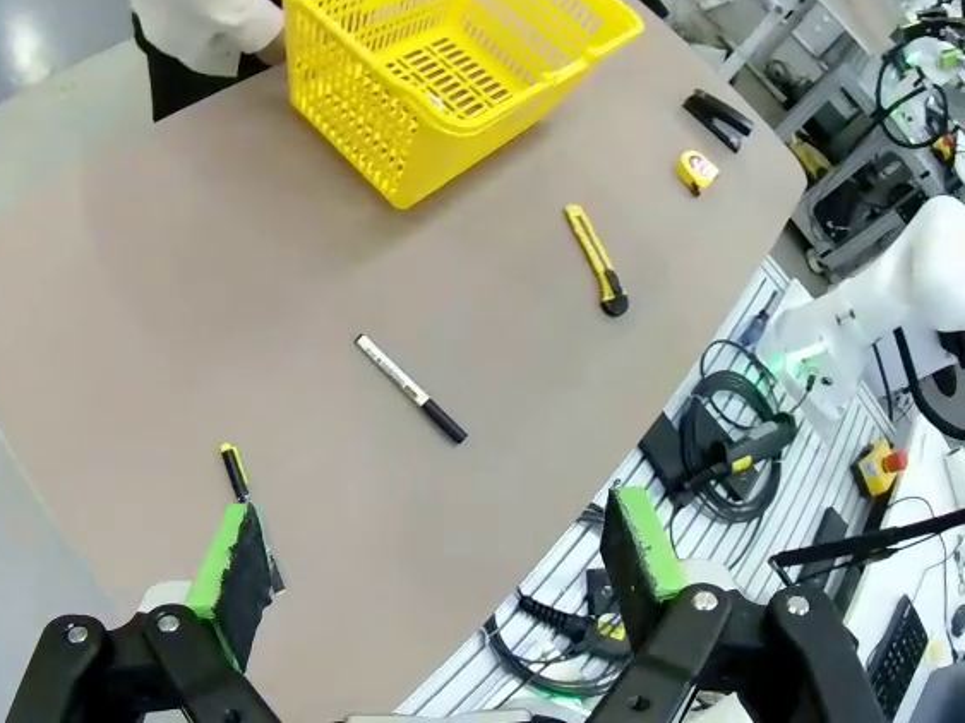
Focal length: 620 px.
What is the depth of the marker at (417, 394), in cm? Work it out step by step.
Real span ≈ 13.5 cm
Opposite edges: (358, 337), (462, 439)
Span in pixels = sqrt((462 - 358)^2 + (439 - 337)^2) = 146 px
Depth = focal length * real span / span in pixels = 620 * 13.5 / 146 = 57.3 cm
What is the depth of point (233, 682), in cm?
8.0
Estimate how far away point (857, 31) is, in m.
1.50
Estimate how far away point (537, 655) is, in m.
0.63
